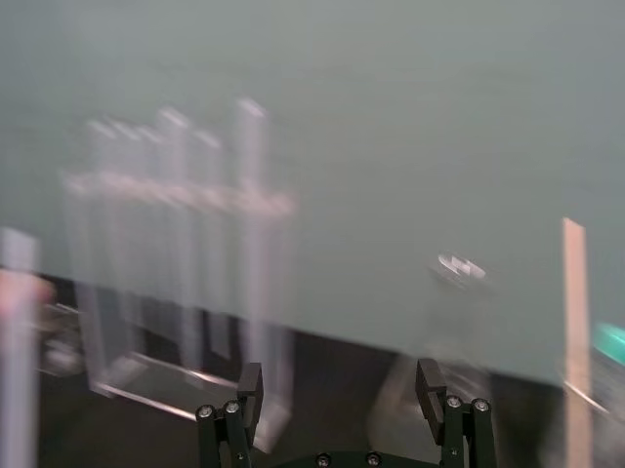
<question>Does the spot at pixel (446, 48) fall at a range of less than 27 cm from the camera?
(1) Yes
(2) No</question>
<answer>2</answer>
<question>I want to know how far the spot at pixel (312, 422) is from the camera.
(1) 30.9 cm
(2) 17.4 cm</question>
<answer>1</answer>
<question>depth from camera for the spot at pixel (62, 67)
(1) 113.0 cm
(2) 48.1 cm
(3) 173.3 cm
(4) 73.7 cm</question>
<answer>4</answer>
<question>Tell me the distance between the camera and the spot at pixel (534, 390).
(1) 67.9 cm
(2) 35.6 cm
(3) 129.7 cm
(4) 247.6 cm</question>
<answer>2</answer>
<question>So how much further back is the spot at pixel (302, 235) than the spot at pixel (426, 178), then?
(1) 17.2 cm
(2) 9.4 cm</question>
<answer>2</answer>
<question>The spot at pixel (115, 127) — depth?
(1) 44.4 cm
(2) 74.1 cm</question>
<answer>2</answer>
<question>I want to know how far the spot at pixel (534, 390) is from the spot at pixel (115, 127).
(1) 30.5 cm
(2) 79.4 cm
(3) 49.2 cm</question>
<answer>2</answer>
<question>Tell me the distance between the spot at pixel (426, 178) and the spot at pixel (302, 235).
(1) 23.3 cm
(2) 14.9 cm</question>
<answer>1</answer>
